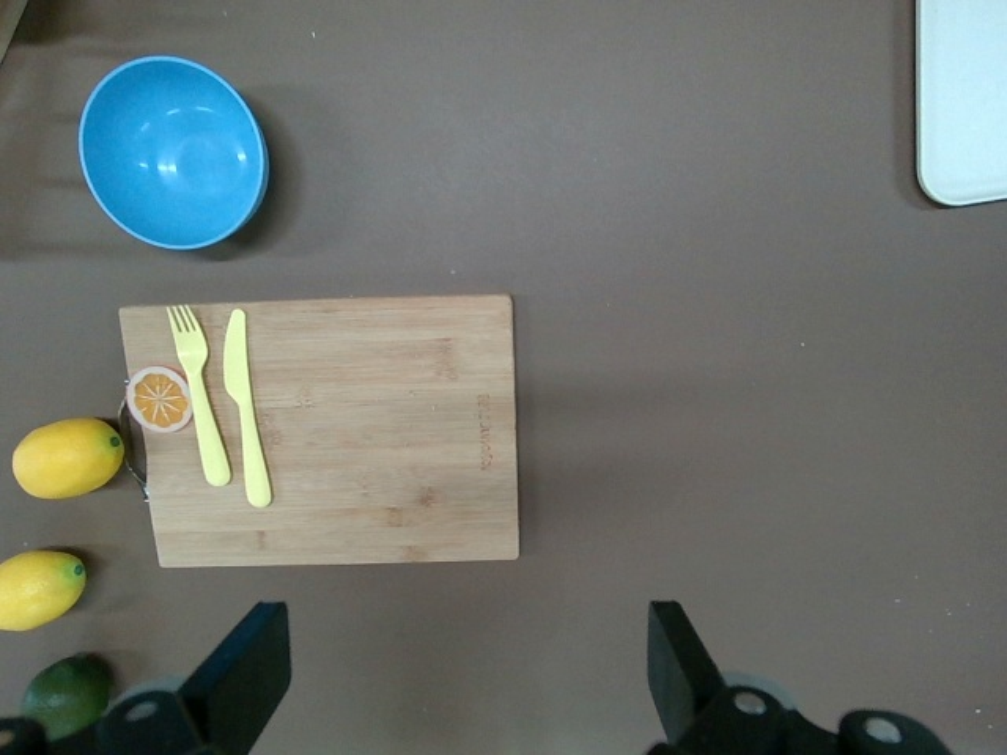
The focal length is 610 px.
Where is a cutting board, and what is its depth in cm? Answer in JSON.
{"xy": [386, 394], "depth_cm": 52.5}
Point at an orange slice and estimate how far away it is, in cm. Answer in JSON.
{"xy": [159, 400], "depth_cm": 52.2}
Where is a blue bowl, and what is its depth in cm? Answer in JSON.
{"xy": [173, 145], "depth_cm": 48.3}
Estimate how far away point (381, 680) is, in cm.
59.5
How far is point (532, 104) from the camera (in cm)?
49.2
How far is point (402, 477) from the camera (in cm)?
54.0
